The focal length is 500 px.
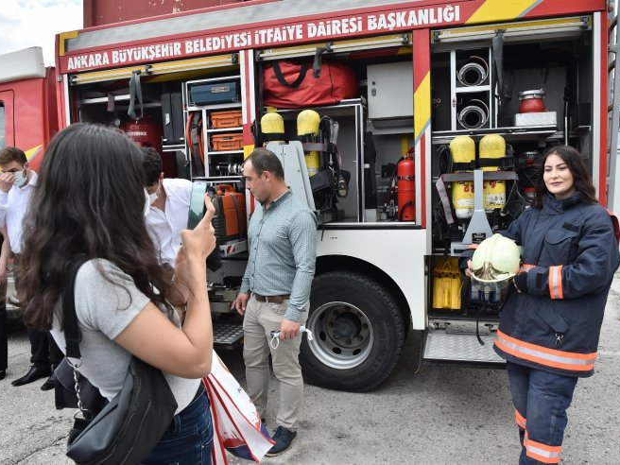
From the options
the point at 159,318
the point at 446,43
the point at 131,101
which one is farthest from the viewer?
the point at 131,101

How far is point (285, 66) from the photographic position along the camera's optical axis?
12.4 feet

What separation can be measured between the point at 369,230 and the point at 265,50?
1.56 metres

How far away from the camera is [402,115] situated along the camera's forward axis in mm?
3854

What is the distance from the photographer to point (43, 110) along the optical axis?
15.2ft

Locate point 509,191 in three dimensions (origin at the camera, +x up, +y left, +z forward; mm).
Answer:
(279, -1359, 3367)

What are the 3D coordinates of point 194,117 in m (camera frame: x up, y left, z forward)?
(0.97, 0.98, 4.27)

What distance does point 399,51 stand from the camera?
358cm

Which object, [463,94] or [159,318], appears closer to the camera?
[159,318]

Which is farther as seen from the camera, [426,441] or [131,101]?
[131,101]

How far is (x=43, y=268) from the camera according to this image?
1.16 meters

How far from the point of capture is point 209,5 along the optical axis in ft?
15.1

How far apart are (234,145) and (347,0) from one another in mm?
1427

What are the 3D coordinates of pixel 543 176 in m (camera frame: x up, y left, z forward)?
(0.27, -1.11, 2.35)

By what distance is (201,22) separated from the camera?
153 inches

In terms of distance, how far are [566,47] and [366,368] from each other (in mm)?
2823

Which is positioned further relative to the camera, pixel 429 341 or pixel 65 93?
pixel 65 93

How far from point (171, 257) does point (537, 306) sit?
80.1 inches

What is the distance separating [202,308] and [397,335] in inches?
101

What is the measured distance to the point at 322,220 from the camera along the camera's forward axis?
3.62m

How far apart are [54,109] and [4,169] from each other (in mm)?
1057

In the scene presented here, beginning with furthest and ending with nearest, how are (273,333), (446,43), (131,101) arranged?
(131,101), (446,43), (273,333)

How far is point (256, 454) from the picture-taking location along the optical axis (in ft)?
5.99
